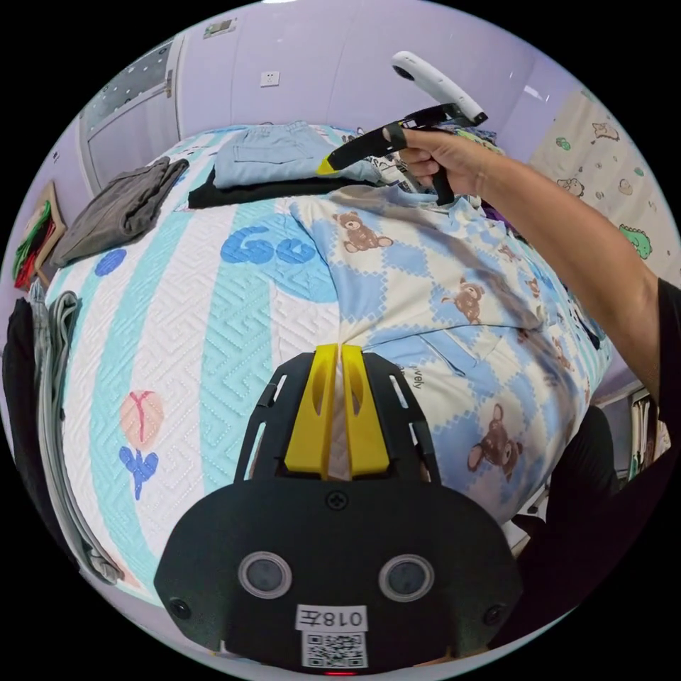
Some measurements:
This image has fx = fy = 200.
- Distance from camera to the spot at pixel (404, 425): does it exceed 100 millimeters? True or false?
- False.
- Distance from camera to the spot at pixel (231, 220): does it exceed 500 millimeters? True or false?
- False.
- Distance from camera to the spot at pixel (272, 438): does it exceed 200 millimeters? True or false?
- False.
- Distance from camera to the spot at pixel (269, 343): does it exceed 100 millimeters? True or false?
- True.
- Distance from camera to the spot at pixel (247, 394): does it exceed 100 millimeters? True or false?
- True.
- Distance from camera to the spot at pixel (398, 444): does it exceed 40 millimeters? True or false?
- True.
